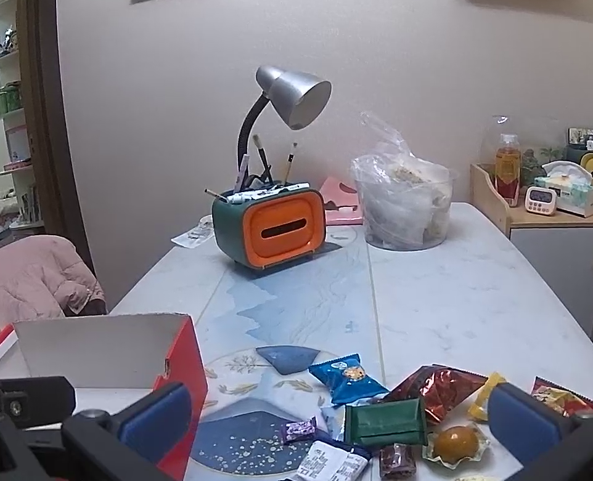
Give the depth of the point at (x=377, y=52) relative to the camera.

118.8 centimeters

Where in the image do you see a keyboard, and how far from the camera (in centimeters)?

I can't answer that: there isn't a keyboard in the photo.

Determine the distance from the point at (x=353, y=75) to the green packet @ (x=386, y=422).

102.4 centimeters

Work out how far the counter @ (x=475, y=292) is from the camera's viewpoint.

72.9 centimeters

